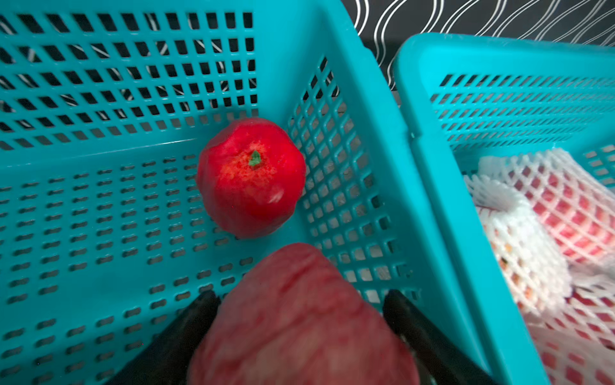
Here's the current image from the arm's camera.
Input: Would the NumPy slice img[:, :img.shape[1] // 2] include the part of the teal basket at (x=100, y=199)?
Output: yes
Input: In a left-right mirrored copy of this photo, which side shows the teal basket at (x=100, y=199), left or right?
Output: right
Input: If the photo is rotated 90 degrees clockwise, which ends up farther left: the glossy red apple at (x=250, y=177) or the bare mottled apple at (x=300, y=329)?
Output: the bare mottled apple
